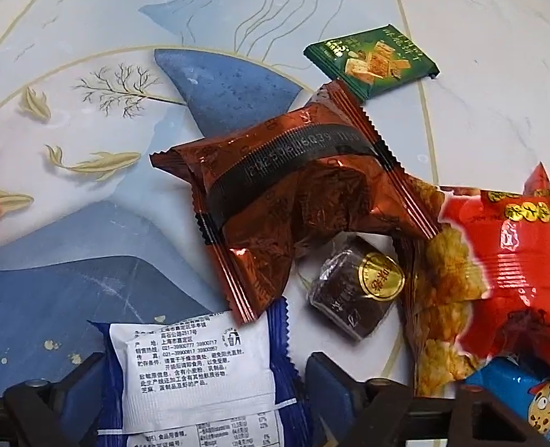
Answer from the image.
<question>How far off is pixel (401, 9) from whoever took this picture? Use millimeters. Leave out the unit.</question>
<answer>321</answer>
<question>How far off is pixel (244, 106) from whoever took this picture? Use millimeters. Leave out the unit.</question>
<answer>225</answer>
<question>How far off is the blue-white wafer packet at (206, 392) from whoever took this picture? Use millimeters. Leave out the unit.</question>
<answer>136</answer>
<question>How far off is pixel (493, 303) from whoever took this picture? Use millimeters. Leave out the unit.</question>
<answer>134</answer>
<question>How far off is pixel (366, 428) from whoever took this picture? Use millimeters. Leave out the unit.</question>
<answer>77</answer>
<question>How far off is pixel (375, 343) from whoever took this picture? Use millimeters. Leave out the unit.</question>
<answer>176</answer>
